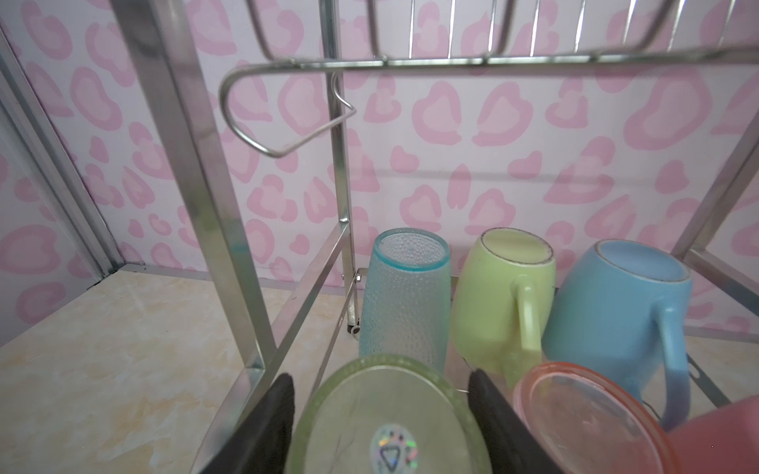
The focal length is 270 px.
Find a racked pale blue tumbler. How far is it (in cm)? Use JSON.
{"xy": [404, 295], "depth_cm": 18.2}
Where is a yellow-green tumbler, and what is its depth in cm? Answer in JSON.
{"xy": [386, 419], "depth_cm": 8.1}
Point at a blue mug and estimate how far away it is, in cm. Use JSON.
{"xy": [616, 303], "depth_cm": 19.3}
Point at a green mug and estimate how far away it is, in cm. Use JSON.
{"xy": [501, 295], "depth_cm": 20.5}
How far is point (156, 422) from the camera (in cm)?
25.5
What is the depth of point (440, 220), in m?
0.36
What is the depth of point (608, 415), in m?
0.13
